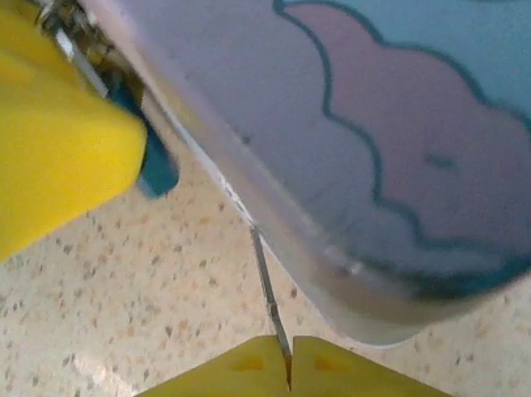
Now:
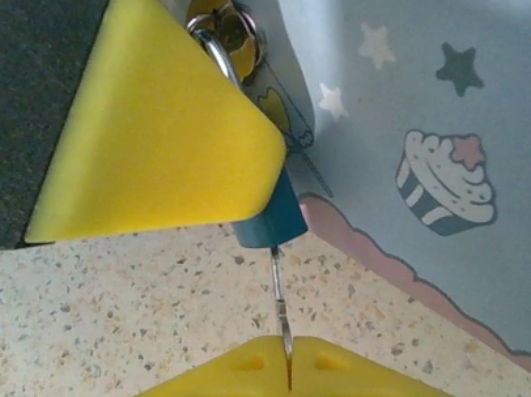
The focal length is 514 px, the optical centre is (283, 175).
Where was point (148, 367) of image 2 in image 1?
[67, 250]
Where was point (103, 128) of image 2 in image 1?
moved
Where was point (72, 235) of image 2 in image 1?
moved
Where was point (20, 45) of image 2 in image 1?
moved
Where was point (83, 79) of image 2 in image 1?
moved
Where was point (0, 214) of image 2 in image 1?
moved
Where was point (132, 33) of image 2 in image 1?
moved
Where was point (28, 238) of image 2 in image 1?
moved
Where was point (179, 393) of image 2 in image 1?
on the gripper
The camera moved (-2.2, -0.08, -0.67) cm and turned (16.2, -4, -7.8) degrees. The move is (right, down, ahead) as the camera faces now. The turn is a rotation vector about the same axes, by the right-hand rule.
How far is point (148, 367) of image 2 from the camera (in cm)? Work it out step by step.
Same point in image 1: (67, 250)
Lens distortion: small
Without the rotation = (67, 250) rotated by (-16.2, 4, 7.8) degrees = (75, 374)
Parallax in x = 75 - 148 = -73 px
Pixels from centre = 75 - 283 = -208 px
Depth = (focal length × move right - pixels from centre × move ahead) / parallax = (514 × (-2.2) - (-208) × (-0.67)) / (-73) = (-1130.8 - 139.36) / (-73) = -1270.16 / (-73) = 17.4 cm
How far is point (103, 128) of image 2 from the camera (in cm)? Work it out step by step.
Same point in image 1: it moved, so can't triangulate
Depth ≈ 6.2 cm
